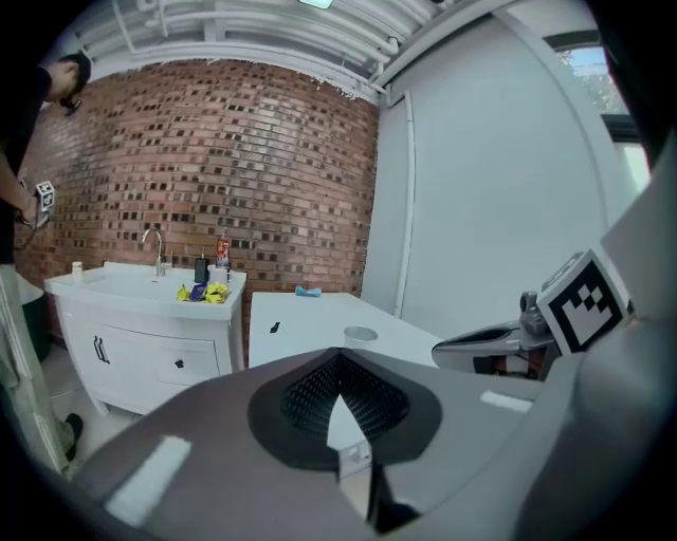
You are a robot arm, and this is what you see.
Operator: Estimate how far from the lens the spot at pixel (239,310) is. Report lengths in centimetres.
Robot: 75.6 cm
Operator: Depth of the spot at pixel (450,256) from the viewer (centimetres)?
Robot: 66.1 cm
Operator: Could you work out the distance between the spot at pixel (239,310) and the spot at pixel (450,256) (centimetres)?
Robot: 109.0 cm
